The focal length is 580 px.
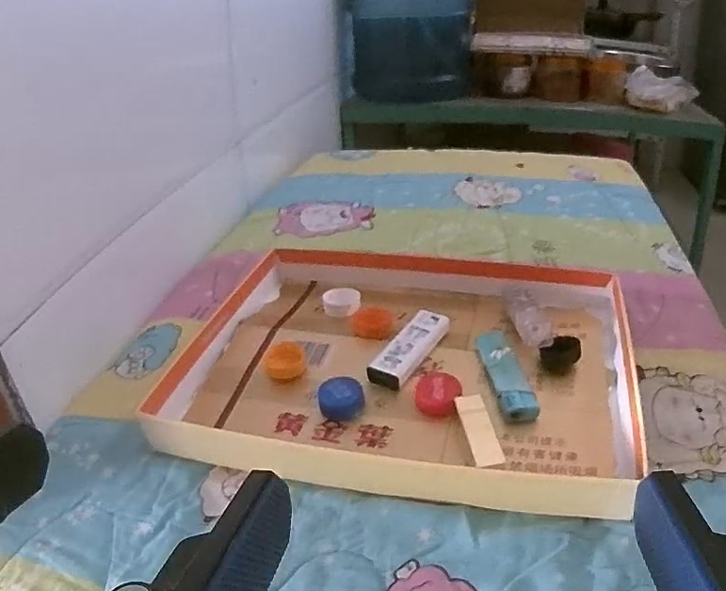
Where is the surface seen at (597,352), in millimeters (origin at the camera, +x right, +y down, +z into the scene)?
(172, 41, 402)

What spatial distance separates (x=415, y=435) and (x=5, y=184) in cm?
32.1

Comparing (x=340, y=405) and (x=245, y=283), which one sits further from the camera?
(x=245, y=283)

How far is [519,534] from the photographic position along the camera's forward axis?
0.904ft

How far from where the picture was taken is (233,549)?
86mm

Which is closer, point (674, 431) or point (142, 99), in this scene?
point (674, 431)

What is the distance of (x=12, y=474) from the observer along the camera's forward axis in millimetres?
121

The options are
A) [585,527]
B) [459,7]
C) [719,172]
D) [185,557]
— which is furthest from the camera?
[719,172]

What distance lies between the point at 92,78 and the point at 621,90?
1068 millimetres

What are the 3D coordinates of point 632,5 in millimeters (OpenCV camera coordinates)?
(1047, -1217, 1984)

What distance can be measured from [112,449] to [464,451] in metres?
0.233

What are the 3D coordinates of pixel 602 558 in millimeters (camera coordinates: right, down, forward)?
(119, 136, 258)

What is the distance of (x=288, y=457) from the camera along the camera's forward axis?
31.5 cm

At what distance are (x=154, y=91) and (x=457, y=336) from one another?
1.184ft

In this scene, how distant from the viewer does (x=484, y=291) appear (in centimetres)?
48.3

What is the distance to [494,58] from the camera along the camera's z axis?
1.144 metres

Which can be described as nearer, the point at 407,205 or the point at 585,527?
the point at 585,527

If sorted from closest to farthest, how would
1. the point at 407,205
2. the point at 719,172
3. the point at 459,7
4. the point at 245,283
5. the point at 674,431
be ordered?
the point at 674,431 < the point at 245,283 < the point at 407,205 < the point at 459,7 < the point at 719,172

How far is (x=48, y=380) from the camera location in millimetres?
385

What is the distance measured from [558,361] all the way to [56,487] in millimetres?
352

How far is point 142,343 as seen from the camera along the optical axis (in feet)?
1.529

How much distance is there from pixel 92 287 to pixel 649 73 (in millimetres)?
1123

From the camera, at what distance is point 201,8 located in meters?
0.570
